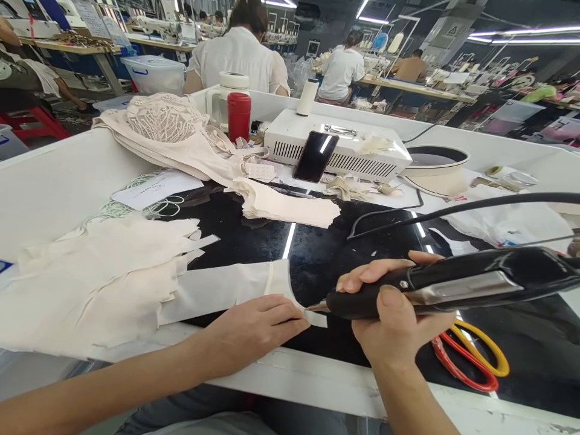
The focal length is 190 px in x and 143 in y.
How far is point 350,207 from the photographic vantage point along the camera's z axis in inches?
18.99

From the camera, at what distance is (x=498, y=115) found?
4055mm

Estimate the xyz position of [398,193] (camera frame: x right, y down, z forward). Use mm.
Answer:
(303, -89, 567)

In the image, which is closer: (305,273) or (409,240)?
(305,273)

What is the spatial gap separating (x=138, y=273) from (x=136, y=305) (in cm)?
5.2

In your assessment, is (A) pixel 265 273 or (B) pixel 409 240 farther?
(B) pixel 409 240

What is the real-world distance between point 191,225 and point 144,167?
0.248 meters

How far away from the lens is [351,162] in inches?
21.30

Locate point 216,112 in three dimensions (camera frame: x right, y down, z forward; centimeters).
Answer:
(-25.7, -47.8, 61.8)

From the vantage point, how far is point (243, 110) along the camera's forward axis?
0.513 metres

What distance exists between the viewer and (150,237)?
0.882ft

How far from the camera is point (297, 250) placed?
1.154ft

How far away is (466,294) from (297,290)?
0.678 ft

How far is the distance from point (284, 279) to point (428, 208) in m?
0.462

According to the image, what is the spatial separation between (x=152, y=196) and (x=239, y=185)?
0.184m

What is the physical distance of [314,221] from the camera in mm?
415

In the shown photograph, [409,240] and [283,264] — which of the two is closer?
[283,264]

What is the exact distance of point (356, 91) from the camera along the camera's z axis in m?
2.582

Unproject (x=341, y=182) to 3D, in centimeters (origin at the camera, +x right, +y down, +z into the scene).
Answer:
(13.7, -12.8, 52.9)

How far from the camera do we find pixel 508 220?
0.466 m

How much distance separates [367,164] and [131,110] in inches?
21.64
